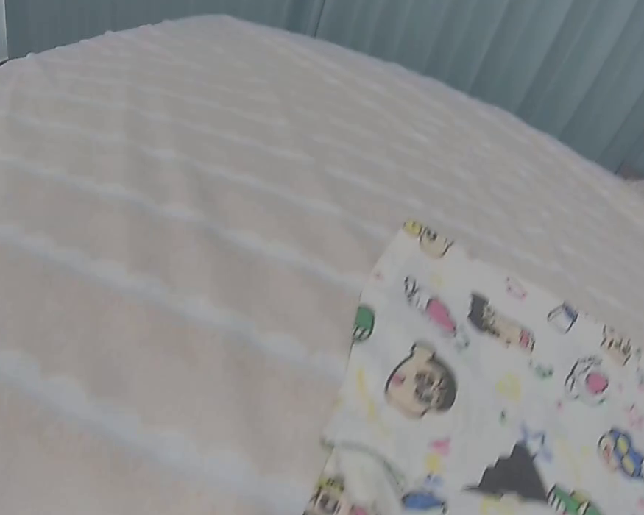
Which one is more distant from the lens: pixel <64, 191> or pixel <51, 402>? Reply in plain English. That would be pixel <64, 191>.
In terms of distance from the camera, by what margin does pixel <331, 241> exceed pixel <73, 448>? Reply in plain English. By about 16.5 cm.
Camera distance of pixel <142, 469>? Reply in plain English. It's 13.1 cm away.
